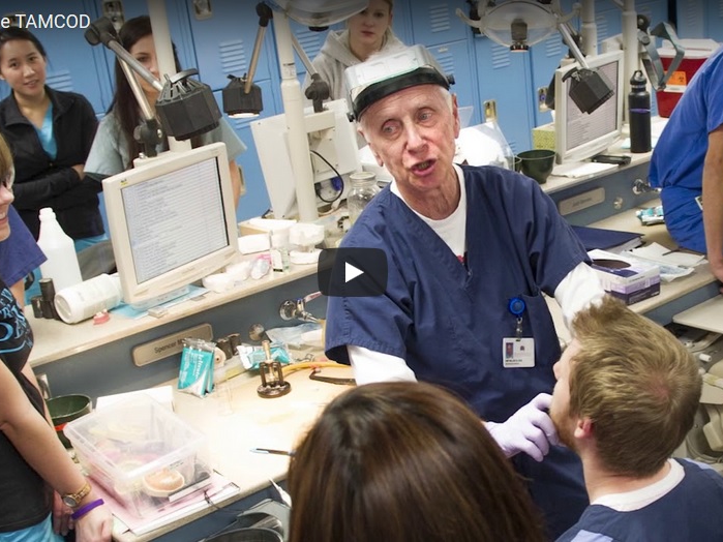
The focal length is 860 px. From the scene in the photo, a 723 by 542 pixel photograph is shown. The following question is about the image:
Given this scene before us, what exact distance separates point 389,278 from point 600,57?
2018 millimetres

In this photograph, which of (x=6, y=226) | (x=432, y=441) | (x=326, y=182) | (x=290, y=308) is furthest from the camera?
(x=326, y=182)

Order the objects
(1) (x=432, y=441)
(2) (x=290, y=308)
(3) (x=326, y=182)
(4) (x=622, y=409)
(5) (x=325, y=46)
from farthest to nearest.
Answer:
(5) (x=325, y=46) > (3) (x=326, y=182) > (2) (x=290, y=308) > (4) (x=622, y=409) > (1) (x=432, y=441)

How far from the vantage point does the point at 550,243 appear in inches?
69.7

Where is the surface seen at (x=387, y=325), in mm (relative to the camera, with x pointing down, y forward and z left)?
(103, 1635, -49)

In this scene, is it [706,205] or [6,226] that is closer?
[6,226]

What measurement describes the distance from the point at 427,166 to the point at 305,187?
116 cm

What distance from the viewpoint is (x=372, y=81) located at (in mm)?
1690

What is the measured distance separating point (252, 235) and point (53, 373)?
82 cm

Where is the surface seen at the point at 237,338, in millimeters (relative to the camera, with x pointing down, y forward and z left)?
(191, 2421, 350)

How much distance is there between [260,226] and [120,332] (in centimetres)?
73

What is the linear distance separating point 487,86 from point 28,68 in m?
2.87

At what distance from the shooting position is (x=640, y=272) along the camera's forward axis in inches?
104

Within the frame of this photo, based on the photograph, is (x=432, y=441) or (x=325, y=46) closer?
(x=432, y=441)

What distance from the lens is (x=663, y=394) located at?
1.40 metres

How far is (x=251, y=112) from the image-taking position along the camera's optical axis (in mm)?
2669

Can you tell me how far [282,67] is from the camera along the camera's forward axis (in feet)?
8.99

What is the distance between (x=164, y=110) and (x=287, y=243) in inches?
22.4

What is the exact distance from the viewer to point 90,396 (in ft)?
7.26

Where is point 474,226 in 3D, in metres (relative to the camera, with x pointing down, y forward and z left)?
(-0.09, 1.78, -0.23)

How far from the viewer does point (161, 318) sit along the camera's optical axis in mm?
2272

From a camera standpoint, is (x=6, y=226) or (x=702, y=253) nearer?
(x=6, y=226)

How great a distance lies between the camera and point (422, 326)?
5.61ft
